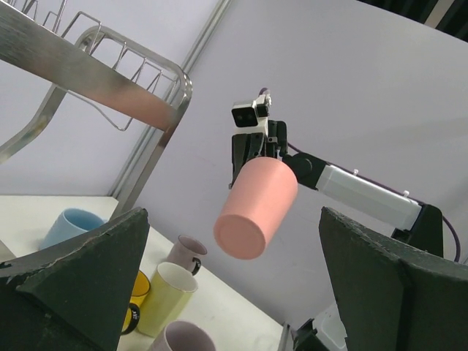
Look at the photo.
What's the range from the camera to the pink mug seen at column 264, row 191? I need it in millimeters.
It's roughly 332mm from the lens.
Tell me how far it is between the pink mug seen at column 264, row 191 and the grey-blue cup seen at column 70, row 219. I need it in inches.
Roughly 17.7in.
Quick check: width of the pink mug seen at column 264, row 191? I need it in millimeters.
67mm or so.
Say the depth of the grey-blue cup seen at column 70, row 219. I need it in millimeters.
About 580mm.
